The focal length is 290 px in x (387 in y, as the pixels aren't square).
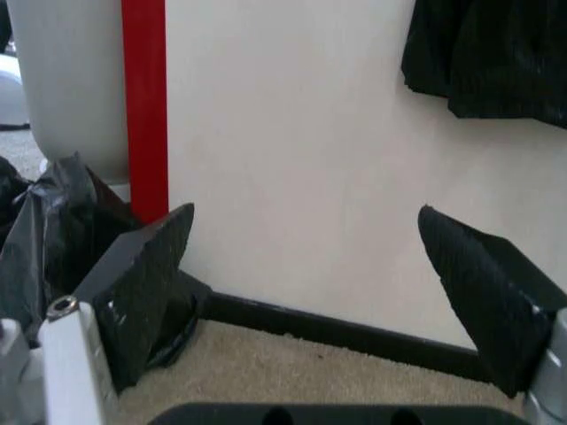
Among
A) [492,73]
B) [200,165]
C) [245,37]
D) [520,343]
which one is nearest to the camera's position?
[520,343]

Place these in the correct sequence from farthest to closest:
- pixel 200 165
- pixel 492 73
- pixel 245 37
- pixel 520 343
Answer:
1. pixel 200 165
2. pixel 245 37
3. pixel 492 73
4. pixel 520 343

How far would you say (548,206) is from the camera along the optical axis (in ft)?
1.611

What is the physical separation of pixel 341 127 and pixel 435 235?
402 mm

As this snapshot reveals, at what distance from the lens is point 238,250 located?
0.581 meters

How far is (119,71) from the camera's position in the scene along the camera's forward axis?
70.7 cm

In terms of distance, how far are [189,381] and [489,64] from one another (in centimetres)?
60.2

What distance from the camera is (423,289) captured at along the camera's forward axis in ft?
1.841

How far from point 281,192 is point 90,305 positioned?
18.43 inches

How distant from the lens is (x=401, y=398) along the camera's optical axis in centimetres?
53.9

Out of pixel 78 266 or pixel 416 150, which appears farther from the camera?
pixel 416 150

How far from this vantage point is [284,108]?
494mm

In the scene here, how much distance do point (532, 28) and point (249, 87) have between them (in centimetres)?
40.0

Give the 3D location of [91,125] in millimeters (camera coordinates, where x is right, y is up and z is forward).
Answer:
(-497, 176, 736)

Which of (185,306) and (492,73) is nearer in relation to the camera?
(492,73)

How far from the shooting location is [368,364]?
1.934 feet

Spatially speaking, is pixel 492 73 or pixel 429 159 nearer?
pixel 492 73

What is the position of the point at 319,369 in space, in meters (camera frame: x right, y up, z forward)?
(0.070, -0.226, 0.565)

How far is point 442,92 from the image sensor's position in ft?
1.432

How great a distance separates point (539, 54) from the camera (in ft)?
1.257

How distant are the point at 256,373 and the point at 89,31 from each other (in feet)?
2.247

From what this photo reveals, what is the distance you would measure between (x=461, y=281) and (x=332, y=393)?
19.26 inches

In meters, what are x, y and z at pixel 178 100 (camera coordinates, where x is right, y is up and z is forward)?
(-0.188, 0.155, 0.512)
